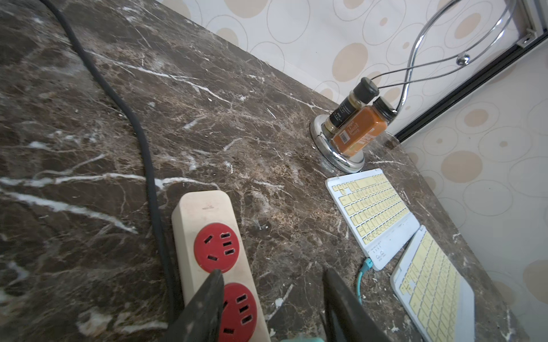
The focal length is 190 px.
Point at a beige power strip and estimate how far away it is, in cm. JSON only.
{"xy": [204, 213], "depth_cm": 16.2}
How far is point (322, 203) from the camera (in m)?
0.302
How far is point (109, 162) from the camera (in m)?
0.173
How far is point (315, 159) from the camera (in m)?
0.361
